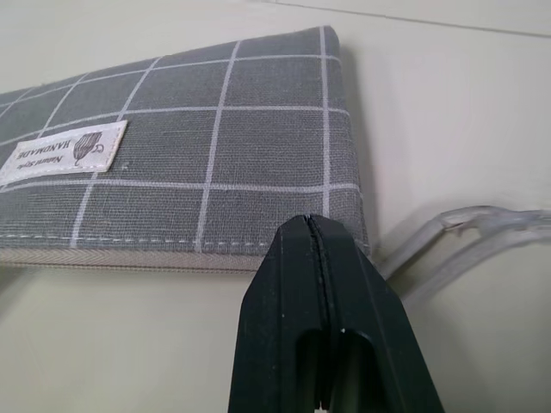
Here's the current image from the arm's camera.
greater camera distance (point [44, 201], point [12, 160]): Point [12, 160]
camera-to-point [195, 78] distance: 0.143 meters
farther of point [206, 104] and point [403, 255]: Point [206, 104]
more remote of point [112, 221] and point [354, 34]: Point [354, 34]
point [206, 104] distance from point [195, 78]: 0.020 meters
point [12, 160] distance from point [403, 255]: 0.156 meters
